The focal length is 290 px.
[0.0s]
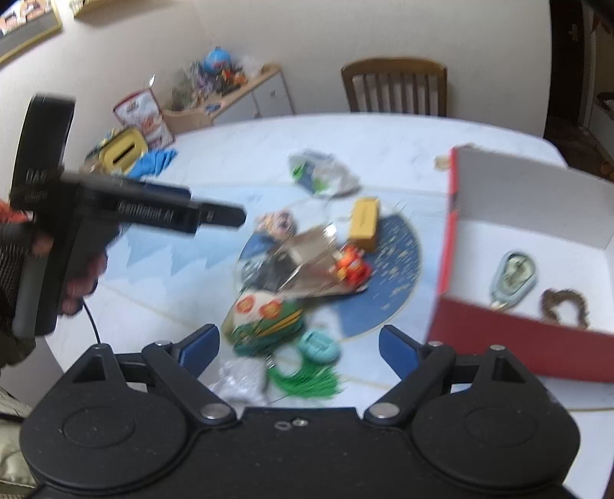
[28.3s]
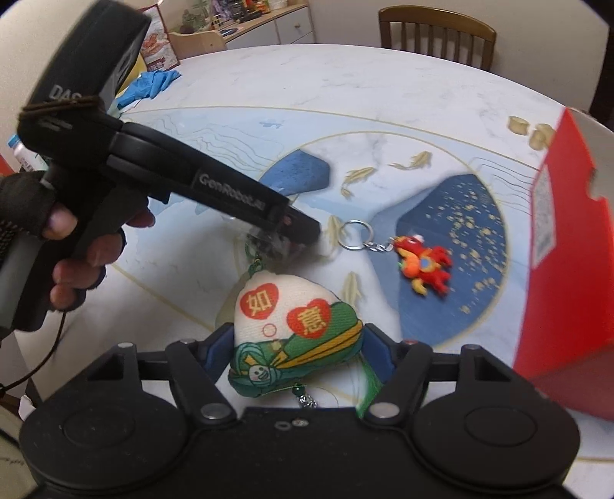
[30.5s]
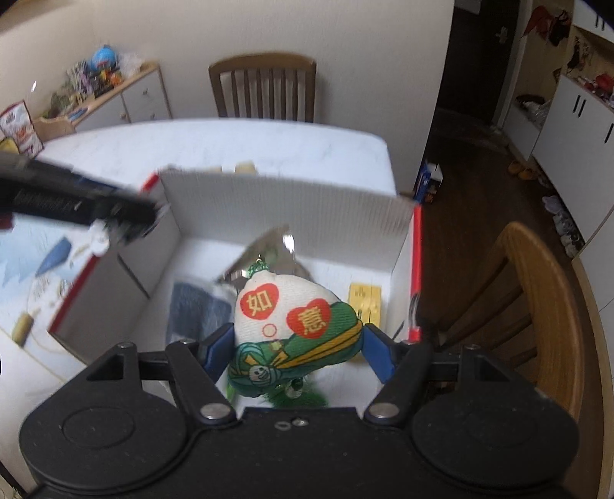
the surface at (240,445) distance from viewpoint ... 0.046 meters
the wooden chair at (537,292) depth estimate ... 0.314 meters
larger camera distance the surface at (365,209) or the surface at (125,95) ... the surface at (125,95)
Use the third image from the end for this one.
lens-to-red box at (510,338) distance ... 0.169 meters
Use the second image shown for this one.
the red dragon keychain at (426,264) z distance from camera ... 0.191 meters
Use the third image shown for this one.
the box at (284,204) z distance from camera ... 0.283 meters
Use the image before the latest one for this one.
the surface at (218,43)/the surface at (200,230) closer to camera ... the surface at (200,230)
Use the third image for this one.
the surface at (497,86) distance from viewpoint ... 1.911 meters
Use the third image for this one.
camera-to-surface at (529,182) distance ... 1.741 meters
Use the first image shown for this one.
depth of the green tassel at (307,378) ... 0.267 meters
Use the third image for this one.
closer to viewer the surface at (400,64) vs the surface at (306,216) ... the surface at (306,216)
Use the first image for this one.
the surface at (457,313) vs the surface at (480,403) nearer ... the surface at (480,403)
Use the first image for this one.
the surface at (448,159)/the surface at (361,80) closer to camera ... the surface at (448,159)
